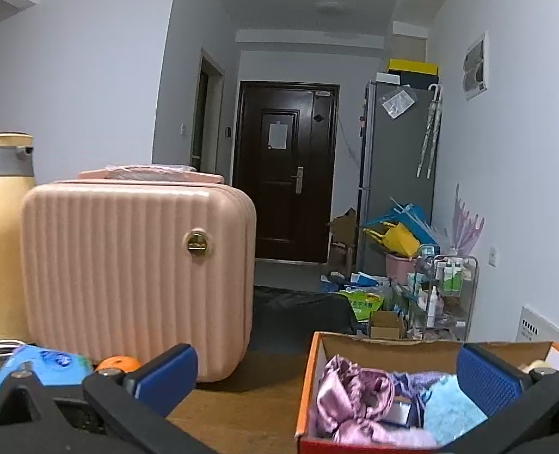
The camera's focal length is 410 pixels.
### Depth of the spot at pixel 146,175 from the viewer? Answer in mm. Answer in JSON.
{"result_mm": 497}

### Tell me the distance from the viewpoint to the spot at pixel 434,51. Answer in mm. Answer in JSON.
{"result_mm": 2976}

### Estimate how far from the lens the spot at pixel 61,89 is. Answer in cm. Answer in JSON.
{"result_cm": 259.5}

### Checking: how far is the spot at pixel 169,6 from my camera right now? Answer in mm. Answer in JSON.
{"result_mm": 2473}

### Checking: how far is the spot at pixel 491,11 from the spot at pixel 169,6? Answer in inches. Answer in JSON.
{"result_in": 81.1}

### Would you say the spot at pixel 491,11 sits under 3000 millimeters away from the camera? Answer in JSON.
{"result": true}

